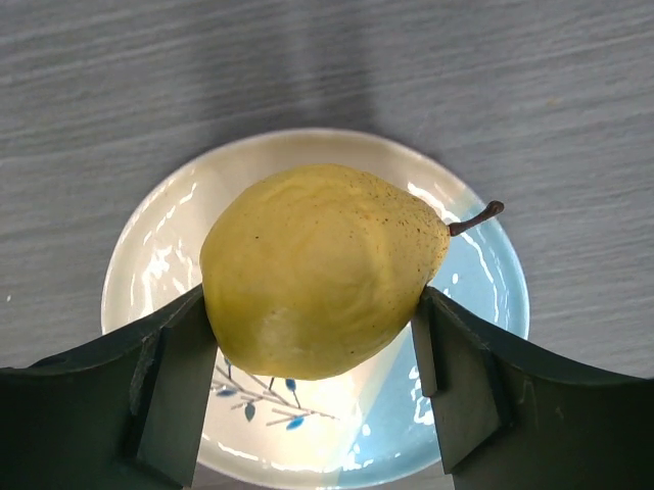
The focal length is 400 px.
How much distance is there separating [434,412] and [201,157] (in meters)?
0.13

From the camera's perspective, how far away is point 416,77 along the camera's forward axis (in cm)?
16.5

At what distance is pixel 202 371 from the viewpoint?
0.12m

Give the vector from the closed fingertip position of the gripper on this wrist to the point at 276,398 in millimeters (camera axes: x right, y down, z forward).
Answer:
(-26, 66, 69)

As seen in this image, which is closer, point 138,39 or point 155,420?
point 155,420

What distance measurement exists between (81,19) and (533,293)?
0.24 metres

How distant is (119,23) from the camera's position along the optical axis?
15.6 centimetres

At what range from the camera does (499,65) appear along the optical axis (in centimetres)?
16.4

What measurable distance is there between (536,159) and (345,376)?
14.2cm

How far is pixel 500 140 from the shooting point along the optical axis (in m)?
0.17

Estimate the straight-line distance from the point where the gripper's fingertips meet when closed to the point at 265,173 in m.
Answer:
0.06

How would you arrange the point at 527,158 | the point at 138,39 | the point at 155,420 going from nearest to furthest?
the point at 155,420 < the point at 138,39 < the point at 527,158

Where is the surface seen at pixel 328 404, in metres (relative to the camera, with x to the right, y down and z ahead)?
(0.000, 0.089, 0.220)

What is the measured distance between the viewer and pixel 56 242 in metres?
0.19

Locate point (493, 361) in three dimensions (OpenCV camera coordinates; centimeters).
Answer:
(3.4, 2.4, 8.3)

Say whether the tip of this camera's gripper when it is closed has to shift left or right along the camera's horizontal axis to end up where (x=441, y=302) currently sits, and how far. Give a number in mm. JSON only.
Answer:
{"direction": "right", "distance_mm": 38}

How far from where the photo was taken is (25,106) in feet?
0.55

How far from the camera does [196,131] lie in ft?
0.56

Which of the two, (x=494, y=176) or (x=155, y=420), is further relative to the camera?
(x=494, y=176)

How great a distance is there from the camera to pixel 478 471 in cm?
9.0

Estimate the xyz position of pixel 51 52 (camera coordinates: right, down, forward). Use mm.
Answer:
(-112, -77, 160)

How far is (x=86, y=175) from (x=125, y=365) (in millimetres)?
137

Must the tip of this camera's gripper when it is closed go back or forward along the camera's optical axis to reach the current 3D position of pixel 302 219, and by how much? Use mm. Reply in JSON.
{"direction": "back", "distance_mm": 32}

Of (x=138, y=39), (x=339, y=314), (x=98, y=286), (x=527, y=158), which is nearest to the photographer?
(x=339, y=314)

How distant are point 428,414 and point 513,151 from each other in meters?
0.15

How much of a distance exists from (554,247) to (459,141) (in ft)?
0.24

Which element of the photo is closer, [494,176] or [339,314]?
[339,314]
